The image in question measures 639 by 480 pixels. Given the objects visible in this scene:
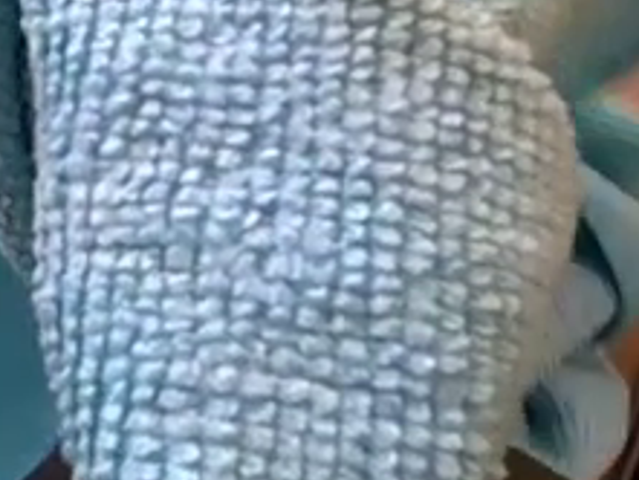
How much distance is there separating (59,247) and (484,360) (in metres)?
0.03

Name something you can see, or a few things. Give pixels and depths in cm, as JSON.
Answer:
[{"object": "teal-blue towel", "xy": [244, 235], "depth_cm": 6.7}]

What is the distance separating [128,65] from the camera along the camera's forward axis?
0.07 meters

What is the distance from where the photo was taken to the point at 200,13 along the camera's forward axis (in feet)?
0.22

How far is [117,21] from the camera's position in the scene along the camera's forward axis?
0.07m

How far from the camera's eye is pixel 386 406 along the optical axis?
66 millimetres

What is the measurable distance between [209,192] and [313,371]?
1.5cm

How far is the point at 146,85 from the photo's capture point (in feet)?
0.22

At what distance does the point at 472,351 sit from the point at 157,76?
30mm

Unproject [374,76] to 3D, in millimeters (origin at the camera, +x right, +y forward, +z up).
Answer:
(4, 69, 12)

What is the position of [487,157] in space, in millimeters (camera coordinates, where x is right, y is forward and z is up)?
(12, 71, 6)

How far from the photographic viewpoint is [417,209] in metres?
0.07

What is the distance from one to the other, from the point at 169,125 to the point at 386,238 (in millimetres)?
17

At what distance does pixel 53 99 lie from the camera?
0.07 metres

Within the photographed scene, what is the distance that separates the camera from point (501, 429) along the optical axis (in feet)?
0.23
